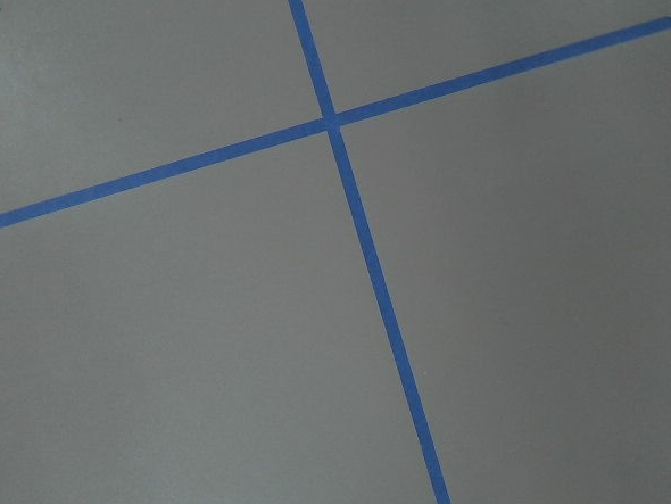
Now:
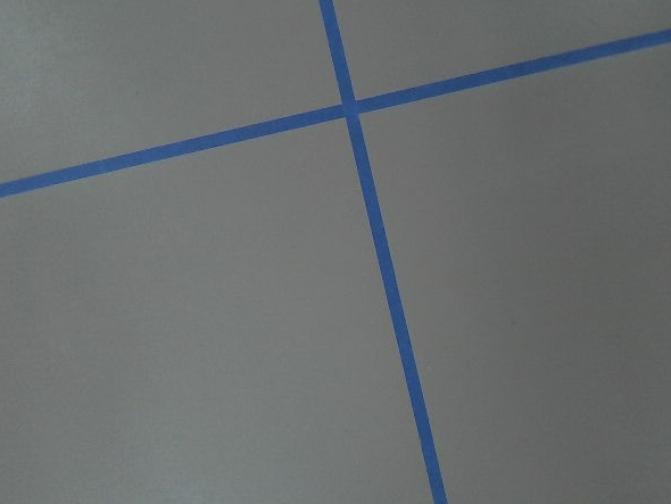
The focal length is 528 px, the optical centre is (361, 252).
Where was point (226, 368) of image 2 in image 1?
[225, 384]
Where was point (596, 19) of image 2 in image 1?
[568, 19]
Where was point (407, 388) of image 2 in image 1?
[404, 393]
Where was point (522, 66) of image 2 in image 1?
[498, 69]
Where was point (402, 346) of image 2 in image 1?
[396, 352]
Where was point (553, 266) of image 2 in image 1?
[540, 265]
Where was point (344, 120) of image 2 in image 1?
[325, 133]
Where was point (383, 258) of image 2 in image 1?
[373, 267]
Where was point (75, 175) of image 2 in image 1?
[65, 204]
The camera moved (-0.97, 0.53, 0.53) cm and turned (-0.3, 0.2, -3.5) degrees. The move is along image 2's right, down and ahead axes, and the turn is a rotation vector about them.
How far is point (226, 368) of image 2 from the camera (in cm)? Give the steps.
In image 1: (225, 384)
Lens distortion: small
Without the rotation = (225, 384) rotated by (0.3, -0.2, 3.5) degrees = (215, 373)
Disparity in x = 215 - 226 = -11 px
Pixels from centre = 215 - 361 = -146 px
Depth = (focal length * move right - pixels from centre * move ahead) / disparity = (528 * (-0.97) - (-146) * 0.53) / (-11) = (-512.16 - (-77.38)) / (-11) = -434.78 / (-11) = 39.5 cm
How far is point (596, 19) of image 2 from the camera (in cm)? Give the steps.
In image 1: (568, 19)
Lens distortion: small
Without the rotation = (568, 19) rotated by (0.3, -0.2, 3.5) degrees = (580, 29)
Disparity in x = 580 - 596 = -16 px
Pixels from centre = 580 - 361 = 219 px
Depth = (focal length * move right - pixels from centre * move ahead) / disparity = (528 * (-0.97) - 219 * 0.53) / (-16) = (-512.16 - 116.07) / (-16) = -628.23 / (-16) = 39.3 cm
